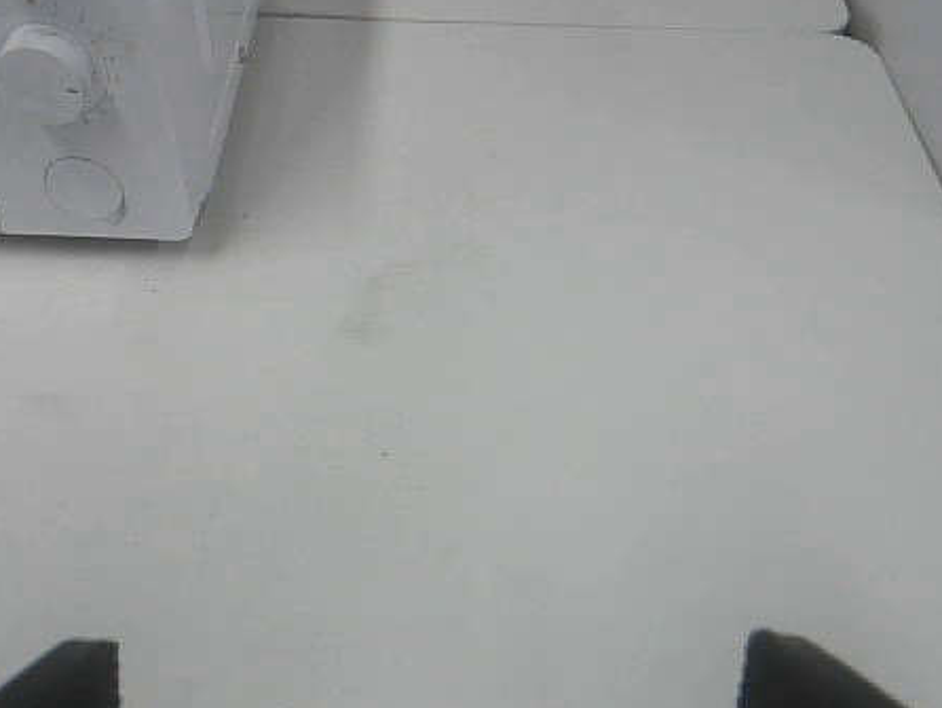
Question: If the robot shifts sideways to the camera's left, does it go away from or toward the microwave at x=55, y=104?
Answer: toward

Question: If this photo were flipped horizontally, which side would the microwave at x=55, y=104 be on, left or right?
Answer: right

